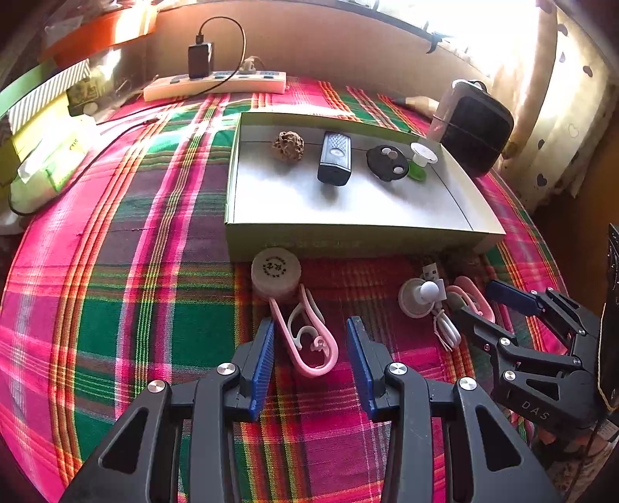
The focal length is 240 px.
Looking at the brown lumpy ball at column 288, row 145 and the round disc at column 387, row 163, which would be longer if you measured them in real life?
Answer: the round disc
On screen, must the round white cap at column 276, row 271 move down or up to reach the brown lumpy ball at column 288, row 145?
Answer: up
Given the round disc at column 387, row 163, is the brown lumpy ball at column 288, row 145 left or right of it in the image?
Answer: left
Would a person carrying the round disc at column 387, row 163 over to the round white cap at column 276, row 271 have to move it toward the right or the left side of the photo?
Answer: left
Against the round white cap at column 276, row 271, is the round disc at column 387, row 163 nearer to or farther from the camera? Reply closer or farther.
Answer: farther
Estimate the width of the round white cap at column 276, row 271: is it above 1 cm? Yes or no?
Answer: yes
